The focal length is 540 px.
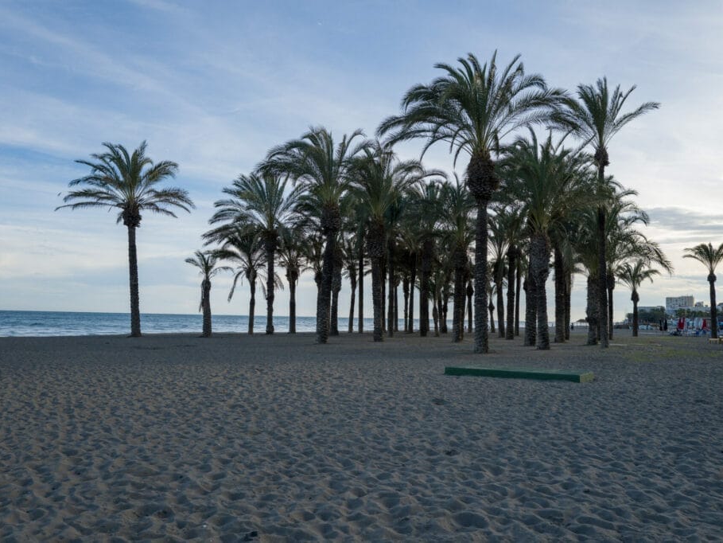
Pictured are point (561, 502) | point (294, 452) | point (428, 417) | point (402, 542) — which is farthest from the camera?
point (428, 417)

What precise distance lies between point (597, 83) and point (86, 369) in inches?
872

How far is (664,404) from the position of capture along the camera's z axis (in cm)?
987

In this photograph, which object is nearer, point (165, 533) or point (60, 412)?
point (165, 533)

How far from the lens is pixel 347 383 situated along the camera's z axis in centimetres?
1218

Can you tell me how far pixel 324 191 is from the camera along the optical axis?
27.3 meters

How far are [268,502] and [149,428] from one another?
135 inches

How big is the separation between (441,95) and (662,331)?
183 feet

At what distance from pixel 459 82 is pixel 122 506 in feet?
62.5

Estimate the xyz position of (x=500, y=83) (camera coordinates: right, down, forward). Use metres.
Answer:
(5.27, -7.10, 20.68)

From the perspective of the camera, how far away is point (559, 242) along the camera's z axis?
27361 millimetres

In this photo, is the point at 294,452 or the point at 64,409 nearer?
the point at 294,452

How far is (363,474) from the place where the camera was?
5602 millimetres

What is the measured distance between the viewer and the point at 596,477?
5.60 metres

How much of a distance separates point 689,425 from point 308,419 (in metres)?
5.65

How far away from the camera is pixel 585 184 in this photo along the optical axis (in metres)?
22.9

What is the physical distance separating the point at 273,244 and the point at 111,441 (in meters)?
28.7

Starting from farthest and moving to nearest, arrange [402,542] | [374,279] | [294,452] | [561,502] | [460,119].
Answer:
[374,279], [460,119], [294,452], [561,502], [402,542]

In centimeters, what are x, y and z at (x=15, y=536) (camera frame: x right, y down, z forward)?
(-256, 196, 400)

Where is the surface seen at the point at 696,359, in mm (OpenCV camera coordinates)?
(12046, 3161, 19731)

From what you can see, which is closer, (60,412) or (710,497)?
(710,497)

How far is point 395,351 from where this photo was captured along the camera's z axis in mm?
22363

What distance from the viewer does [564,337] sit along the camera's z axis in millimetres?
31980
